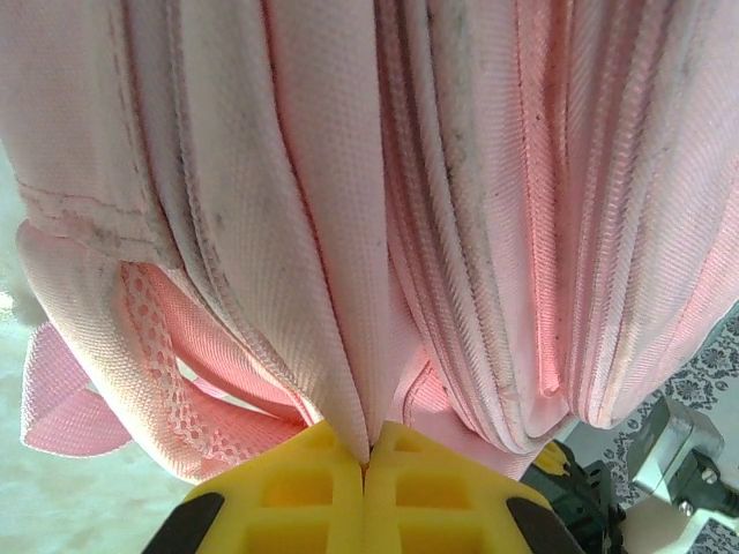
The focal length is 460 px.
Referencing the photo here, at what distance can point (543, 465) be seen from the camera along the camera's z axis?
23.5cm

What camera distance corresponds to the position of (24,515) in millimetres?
209

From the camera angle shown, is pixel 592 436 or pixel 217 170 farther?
pixel 592 436

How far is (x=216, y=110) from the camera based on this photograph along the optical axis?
60 mm

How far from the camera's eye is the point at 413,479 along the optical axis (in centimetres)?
7.2

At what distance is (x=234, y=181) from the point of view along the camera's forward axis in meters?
0.064

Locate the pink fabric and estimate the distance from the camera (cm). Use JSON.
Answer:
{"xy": [335, 289], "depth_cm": 6.9}

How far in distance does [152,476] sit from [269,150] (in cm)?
24.2

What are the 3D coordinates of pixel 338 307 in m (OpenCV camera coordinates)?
(-0.004, 0.004, 0.070)

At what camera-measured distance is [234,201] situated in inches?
2.57

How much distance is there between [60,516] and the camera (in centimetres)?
22.1

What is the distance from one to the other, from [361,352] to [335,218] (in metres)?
0.023

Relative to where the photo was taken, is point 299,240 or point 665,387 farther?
point 665,387

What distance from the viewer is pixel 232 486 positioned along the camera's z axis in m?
0.066

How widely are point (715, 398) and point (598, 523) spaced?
23.23 inches

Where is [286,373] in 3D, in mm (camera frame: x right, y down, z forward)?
(-13, 16, 77)

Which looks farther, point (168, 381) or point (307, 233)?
point (168, 381)
